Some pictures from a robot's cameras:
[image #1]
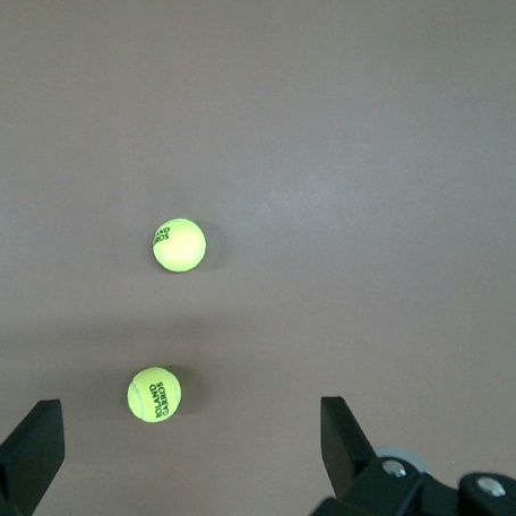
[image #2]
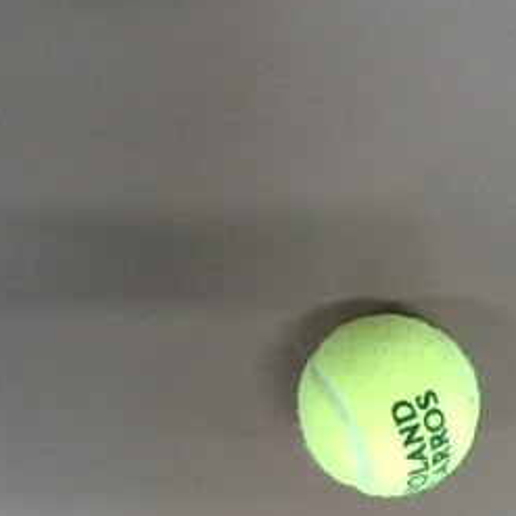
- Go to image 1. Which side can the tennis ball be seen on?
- Left
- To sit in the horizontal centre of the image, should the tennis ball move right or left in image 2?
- Left
